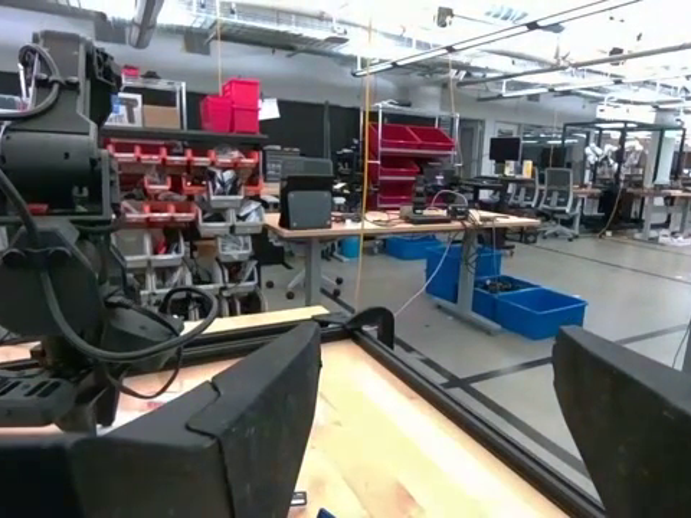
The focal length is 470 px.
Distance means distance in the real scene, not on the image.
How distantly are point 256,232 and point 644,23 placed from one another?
503.7cm

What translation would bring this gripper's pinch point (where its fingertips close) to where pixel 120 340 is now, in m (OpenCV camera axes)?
(-0.196, 0.045, 0.272)

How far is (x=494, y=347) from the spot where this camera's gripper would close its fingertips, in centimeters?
290.1

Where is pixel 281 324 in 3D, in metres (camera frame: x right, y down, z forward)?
(-0.107, 0.112, 0.809)

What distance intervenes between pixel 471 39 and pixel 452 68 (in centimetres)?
55.6

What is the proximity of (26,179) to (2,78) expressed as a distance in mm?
4631

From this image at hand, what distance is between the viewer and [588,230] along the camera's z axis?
573.9cm

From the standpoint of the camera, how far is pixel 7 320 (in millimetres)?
318

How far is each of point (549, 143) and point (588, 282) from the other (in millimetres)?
2232

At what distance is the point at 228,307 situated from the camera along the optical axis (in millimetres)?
2446

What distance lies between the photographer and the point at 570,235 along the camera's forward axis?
18.174 feet

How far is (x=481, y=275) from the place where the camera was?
3538 millimetres

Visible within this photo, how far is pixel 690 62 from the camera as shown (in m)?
5.069

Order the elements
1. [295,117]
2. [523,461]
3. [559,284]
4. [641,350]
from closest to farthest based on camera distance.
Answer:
1. [523,461]
2. [641,350]
3. [559,284]
4. [295,117]

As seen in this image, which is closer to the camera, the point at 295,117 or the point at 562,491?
the point at 562,491

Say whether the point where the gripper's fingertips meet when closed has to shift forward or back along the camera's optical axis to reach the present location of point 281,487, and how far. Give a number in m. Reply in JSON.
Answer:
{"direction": "back", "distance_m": 0.026}

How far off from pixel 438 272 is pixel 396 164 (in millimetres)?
1377

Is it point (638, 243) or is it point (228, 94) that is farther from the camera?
point (638, 243)

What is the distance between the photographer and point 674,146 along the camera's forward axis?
5.189m

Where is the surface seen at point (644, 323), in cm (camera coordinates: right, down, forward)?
(210.0, 45.1, 306.8)

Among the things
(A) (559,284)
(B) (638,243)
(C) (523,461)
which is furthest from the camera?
(B) (638,243)

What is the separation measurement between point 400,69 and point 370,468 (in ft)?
19.238

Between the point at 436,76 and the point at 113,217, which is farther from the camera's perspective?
the point at 436,76

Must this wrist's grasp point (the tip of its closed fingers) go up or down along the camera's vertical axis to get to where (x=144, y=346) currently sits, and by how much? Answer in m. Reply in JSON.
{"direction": "down", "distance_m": 0.052}

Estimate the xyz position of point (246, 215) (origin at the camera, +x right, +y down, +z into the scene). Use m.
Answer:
(-0.469, -0.212, 2.299)

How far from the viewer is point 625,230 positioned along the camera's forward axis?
5568mm

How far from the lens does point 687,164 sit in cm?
520.7
